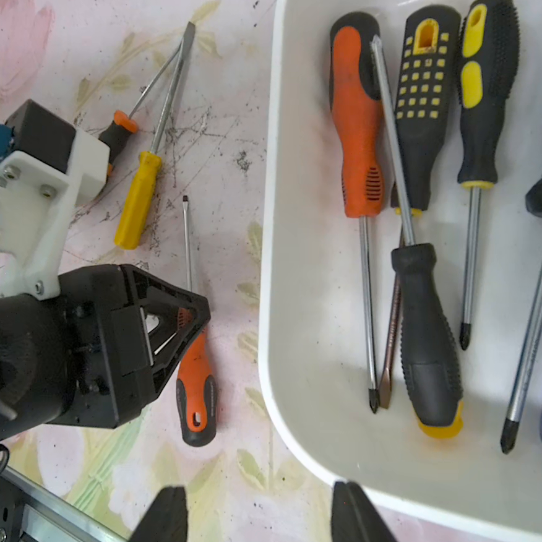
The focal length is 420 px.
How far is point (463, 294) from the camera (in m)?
0.210
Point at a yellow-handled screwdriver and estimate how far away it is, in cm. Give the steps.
Pixel: (138, 202)
Endpoints: (124, 248), (192, 24)
Size in the image = √((192 − 124)² + (248 − 24)²) = 234 px
True size ≈ 16.2 cm
Depth = focal length × true size / size in the image = 420 × 16.2 / 234 = 29.1 cm
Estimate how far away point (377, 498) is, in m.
0.164
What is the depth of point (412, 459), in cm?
19.2
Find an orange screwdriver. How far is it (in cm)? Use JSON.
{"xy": [356, 112], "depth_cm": 21.6}
